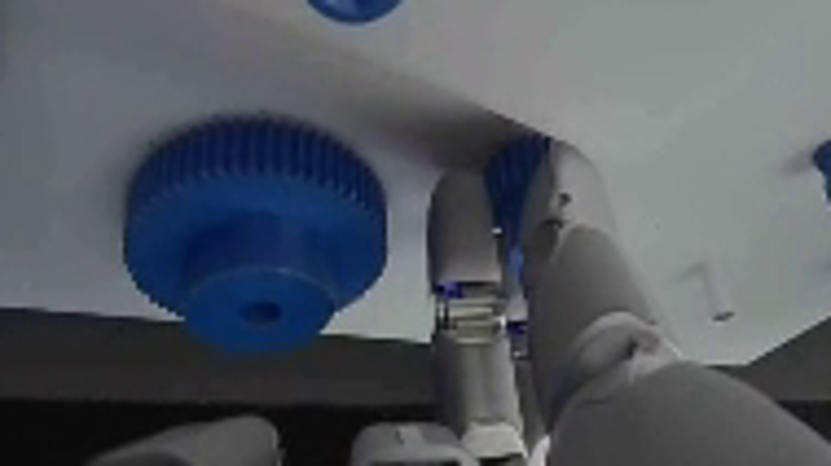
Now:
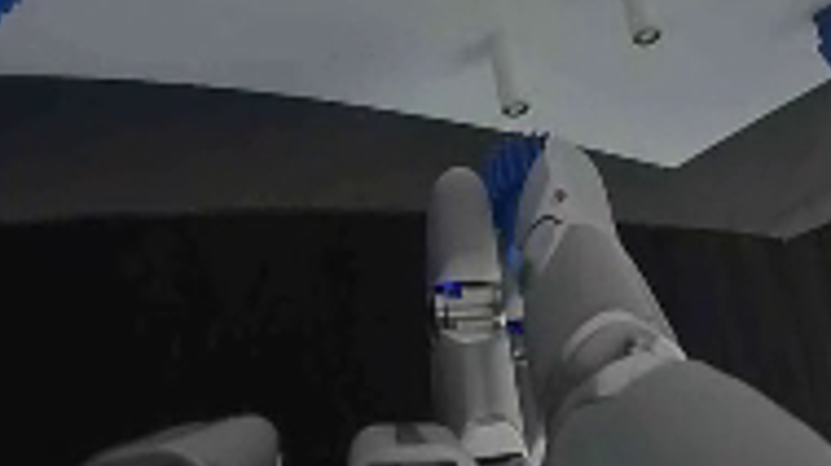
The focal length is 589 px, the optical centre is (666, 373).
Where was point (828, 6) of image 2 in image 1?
out of view
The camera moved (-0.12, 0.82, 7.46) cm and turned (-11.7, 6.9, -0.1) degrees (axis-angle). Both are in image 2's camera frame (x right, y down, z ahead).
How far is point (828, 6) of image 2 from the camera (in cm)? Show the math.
Match in image 1: out of view, so can't triangulate
Depth ≈ 19.3 cm
